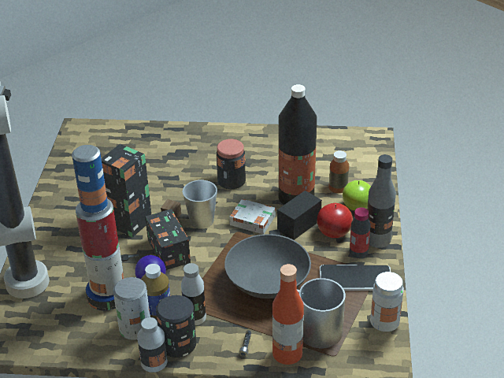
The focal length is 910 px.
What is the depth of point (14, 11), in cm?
417.9
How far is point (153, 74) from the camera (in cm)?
430.0
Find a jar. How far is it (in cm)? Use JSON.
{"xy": [231, 164], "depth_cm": 219.2}
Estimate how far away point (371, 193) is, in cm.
200.1
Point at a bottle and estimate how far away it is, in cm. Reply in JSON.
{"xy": [296, 146], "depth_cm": 207.6}
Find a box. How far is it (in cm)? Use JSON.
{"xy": [298, 215], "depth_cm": 207.0}
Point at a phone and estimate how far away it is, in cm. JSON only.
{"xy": [353, 275], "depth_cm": 199.3}
